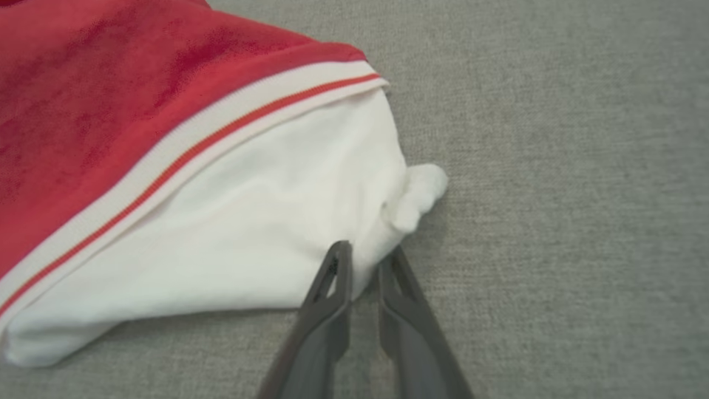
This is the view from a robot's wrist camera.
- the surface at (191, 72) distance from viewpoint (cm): 12.6
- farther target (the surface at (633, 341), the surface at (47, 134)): surface at (47, 134)
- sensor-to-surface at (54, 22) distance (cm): 11.3
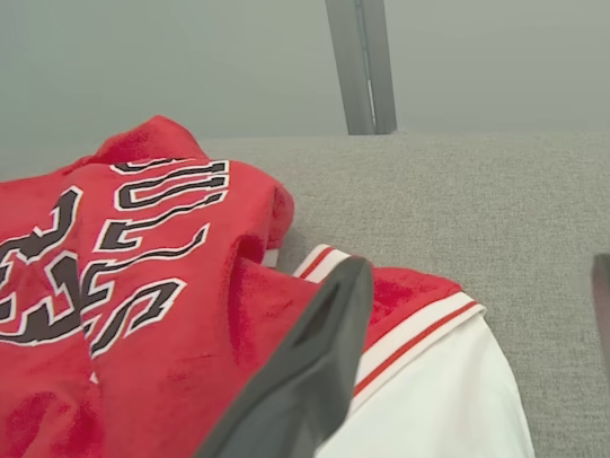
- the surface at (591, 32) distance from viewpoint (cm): 64.4
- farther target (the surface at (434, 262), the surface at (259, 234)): surface at (434, 262)
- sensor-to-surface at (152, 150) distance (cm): 38.4
